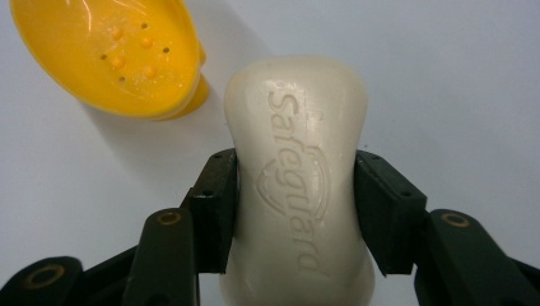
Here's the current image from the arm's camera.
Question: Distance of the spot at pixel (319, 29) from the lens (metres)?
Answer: 0.193 m.

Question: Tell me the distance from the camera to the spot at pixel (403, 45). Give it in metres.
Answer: 0.189 m.

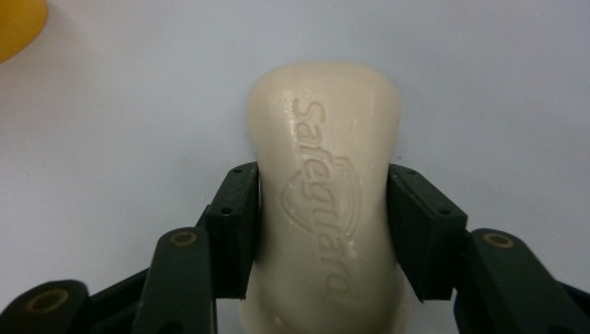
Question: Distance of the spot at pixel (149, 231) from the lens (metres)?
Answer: 0.111 m.

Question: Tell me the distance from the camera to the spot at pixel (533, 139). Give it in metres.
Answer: 0.114 m.

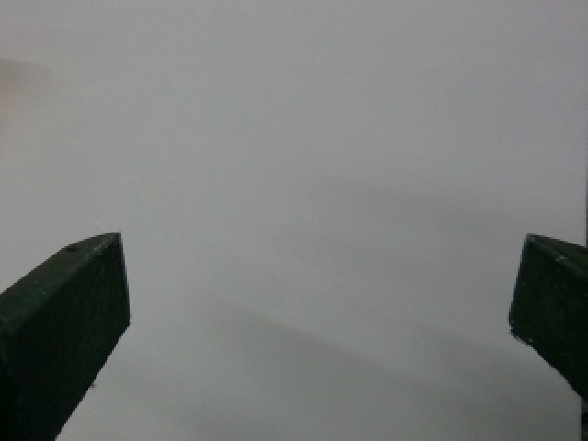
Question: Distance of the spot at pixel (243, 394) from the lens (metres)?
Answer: 0.114 m.

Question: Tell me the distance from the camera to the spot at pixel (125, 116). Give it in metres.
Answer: 0.214 m.

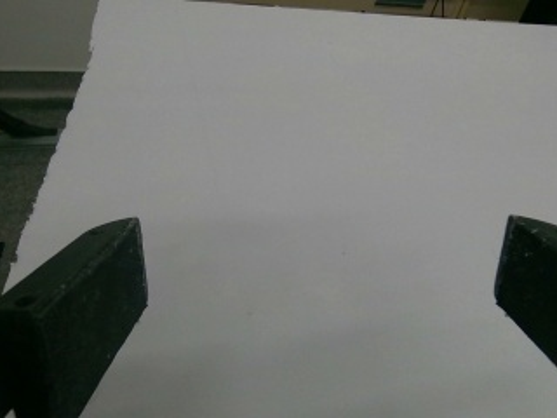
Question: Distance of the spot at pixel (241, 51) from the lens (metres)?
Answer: 0.339 m.

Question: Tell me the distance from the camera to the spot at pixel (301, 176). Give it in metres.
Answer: 0.237 m.

